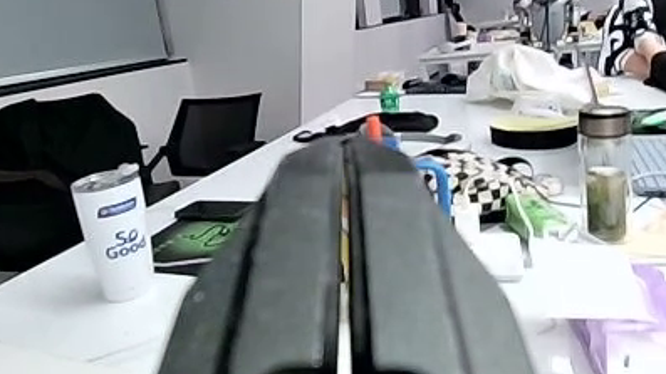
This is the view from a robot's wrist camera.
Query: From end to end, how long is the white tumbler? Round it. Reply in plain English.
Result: It's about 7 in long.
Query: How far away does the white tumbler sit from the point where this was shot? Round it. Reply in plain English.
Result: The camera is 27 in from the white tumbler.
